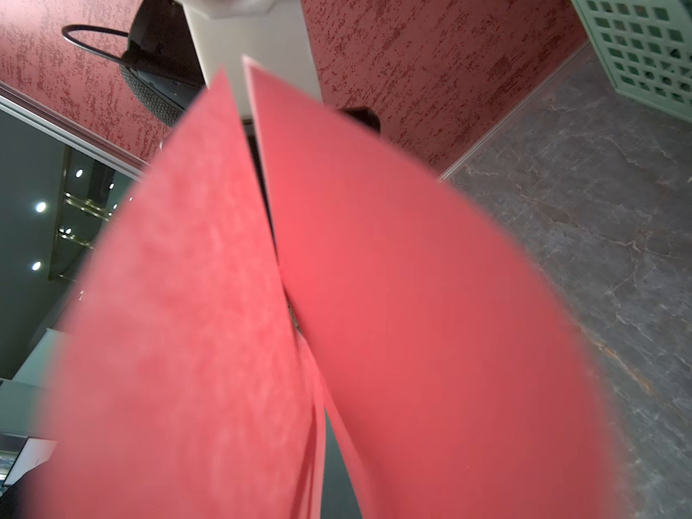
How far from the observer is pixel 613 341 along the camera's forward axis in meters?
0.289

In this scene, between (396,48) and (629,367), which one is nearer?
(629,367)

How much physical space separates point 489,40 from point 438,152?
0.659 ft

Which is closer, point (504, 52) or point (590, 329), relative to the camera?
point (590, 329)

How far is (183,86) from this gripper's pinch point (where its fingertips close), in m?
0.193

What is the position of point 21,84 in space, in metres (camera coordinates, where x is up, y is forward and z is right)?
(0.309, 0.529, -0.616)

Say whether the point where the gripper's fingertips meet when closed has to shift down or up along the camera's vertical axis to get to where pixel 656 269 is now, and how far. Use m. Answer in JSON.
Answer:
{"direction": "up", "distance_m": 0.040}

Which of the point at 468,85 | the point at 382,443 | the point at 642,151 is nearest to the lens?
the point at 382,443

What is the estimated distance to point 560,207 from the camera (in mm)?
381

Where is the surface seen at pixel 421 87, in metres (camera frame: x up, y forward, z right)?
(0.307, 0.556, 0.144)

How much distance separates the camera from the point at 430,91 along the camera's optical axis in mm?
561

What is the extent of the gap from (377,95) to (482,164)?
0.765ft

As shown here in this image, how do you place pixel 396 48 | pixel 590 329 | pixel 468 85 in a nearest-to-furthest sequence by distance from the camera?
1. pixel 590 329
2. pixel 396 48
3. pixel 468 85

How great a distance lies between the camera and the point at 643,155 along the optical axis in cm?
33.1

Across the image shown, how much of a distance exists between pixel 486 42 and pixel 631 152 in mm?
304

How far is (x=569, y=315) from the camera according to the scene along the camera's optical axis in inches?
12.83

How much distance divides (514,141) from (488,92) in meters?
0.146

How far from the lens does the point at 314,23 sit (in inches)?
18.97

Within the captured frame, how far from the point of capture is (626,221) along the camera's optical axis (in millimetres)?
319

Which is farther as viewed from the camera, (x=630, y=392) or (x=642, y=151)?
(x=642, y=151)

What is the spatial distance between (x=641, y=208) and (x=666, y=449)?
212mm

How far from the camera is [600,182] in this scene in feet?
1.161

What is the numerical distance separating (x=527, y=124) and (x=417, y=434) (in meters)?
0.548

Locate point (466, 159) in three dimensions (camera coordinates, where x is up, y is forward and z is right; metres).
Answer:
(0.186, 0.582, 0.238)

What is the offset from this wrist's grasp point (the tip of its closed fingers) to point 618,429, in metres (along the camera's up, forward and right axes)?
(-0.089, 0.167, 0.240)

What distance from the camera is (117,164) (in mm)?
615

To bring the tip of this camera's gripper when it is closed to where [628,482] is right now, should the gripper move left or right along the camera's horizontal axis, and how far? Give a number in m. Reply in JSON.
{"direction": "right", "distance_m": 0.232}
